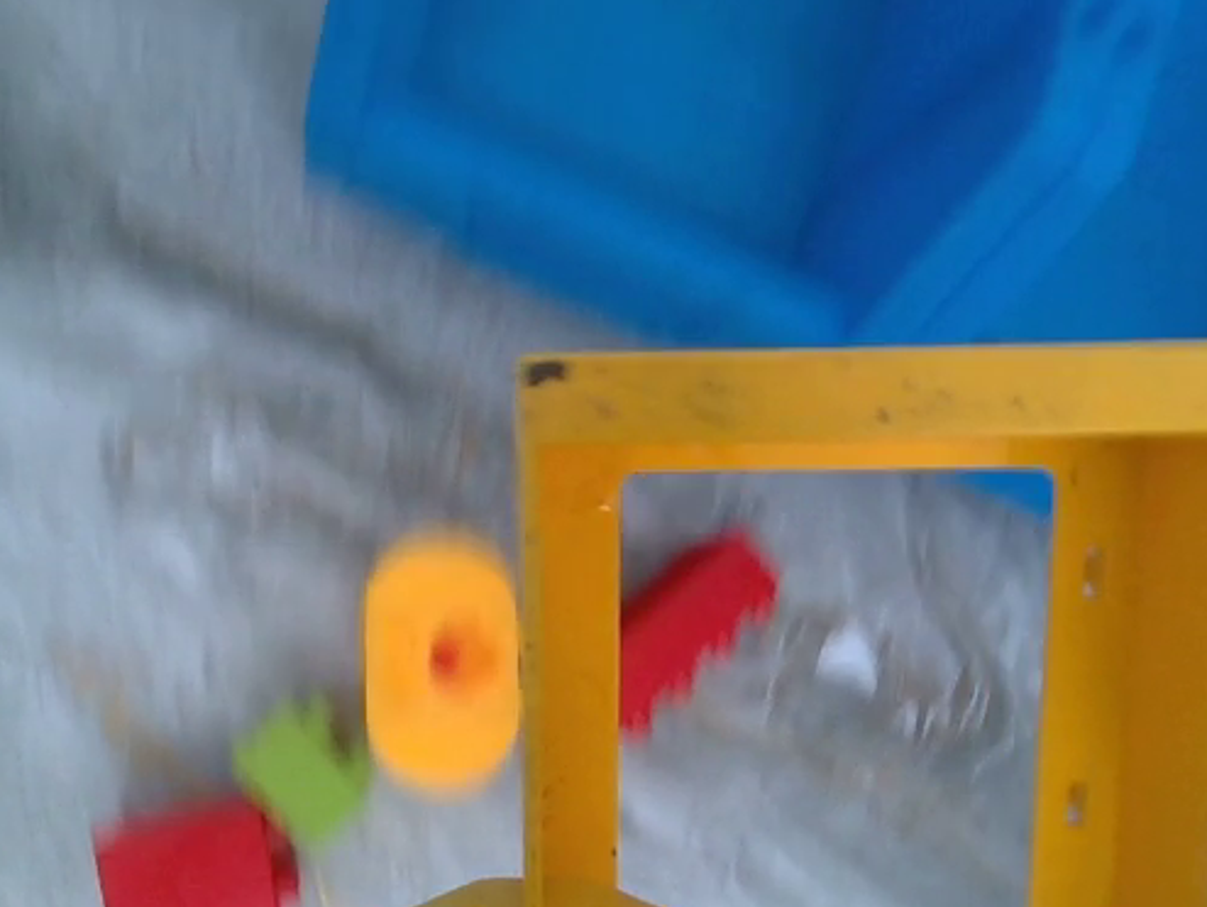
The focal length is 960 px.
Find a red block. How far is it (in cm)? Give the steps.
Pixel: (199, 876)
Edges: (104, 898), (292, 854)
Span in the image = √((292 - 104)² + (898 - 854)²) = 193 px
Actual span ≈ 4.3 cm
Depth = focal length · actual span / span in the image = 960 · 4.3 / 193 = 21.4 cm
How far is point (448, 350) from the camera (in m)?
0.28
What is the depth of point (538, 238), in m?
0.23
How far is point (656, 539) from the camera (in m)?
0.28
